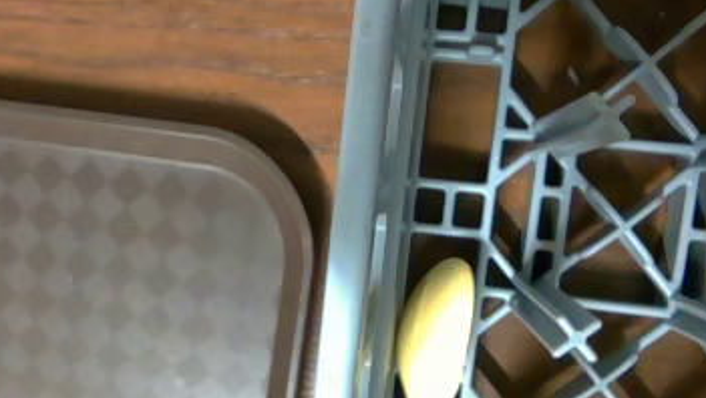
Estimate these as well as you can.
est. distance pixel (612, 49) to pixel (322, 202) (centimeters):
11.3
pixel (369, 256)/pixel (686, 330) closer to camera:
pixel (369, 256)
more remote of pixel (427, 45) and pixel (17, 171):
pixel (17, 171)
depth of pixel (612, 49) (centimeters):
22.4
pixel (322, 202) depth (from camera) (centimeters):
25.2
